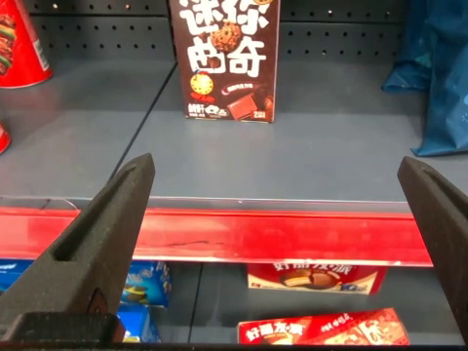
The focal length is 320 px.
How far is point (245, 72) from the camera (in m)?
0.30
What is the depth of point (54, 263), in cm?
7.3
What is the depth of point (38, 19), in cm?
43.1
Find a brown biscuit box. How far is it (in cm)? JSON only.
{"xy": [225, 29], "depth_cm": 27.9}
